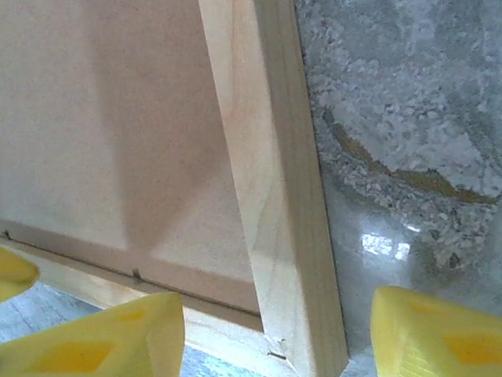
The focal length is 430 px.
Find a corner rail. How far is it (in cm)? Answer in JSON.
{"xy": [250, 102], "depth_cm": 9.6}
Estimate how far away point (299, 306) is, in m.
0.102
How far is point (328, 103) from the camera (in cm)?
9.9
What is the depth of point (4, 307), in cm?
28.9
